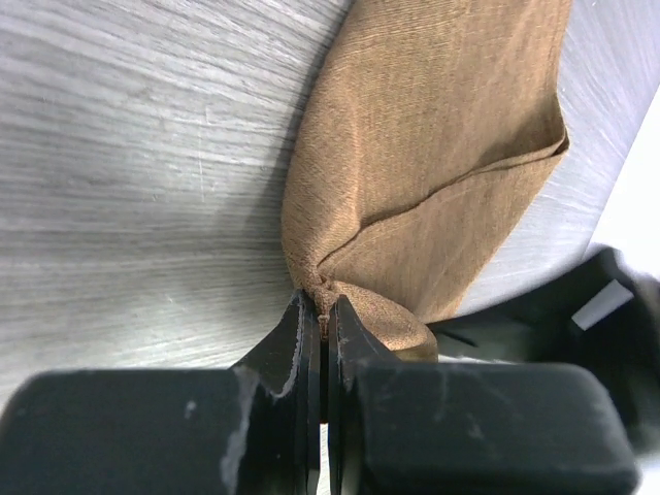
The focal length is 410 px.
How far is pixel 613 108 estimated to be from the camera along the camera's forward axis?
18.57 inches

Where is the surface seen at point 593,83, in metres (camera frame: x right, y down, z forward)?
(0.253, -0.161, 0.386)

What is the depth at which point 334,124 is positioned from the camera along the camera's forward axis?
155 millimetres

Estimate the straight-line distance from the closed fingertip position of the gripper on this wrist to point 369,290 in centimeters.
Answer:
7.2

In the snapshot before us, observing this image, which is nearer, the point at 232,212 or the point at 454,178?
the point at 232,212

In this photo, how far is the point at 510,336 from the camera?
0.737 feet

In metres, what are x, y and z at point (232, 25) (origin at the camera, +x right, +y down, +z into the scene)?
(-0.030, -0.068, 0.121)

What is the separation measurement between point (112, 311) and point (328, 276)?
0.290 ft

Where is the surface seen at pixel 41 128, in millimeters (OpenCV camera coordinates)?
(-71, -30, 98)

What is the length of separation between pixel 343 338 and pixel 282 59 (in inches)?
3.85

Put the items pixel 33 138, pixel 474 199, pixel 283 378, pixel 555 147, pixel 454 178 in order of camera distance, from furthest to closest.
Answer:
pixel 555 147 → pixel 474 199 → pixel 454 178 → pixel 33 138 → pixel 283 378

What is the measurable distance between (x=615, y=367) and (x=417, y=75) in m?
0.157

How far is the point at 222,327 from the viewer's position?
0.535ft

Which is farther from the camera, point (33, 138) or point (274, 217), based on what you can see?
point (274, 217)

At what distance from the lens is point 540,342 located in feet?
0.717

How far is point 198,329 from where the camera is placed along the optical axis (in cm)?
15.5

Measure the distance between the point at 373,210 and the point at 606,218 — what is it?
0.672 metres

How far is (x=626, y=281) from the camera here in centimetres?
18.3

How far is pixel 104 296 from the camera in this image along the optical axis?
0.406ft

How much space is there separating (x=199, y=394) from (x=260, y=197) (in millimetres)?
125

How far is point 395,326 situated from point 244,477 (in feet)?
0.552

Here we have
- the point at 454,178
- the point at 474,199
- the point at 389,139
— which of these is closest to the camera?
the point at 389,139

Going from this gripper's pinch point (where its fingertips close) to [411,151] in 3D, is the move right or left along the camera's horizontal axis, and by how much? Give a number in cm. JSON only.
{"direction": "right", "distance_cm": 4.4}

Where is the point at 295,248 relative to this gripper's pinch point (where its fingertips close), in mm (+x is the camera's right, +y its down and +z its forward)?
(-11, -19, 11)

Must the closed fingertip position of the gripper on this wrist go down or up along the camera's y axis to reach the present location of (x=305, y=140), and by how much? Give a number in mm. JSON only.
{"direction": "up", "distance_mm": 59}

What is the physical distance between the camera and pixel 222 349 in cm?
16.7

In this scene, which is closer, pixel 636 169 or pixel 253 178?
pixel 253 178
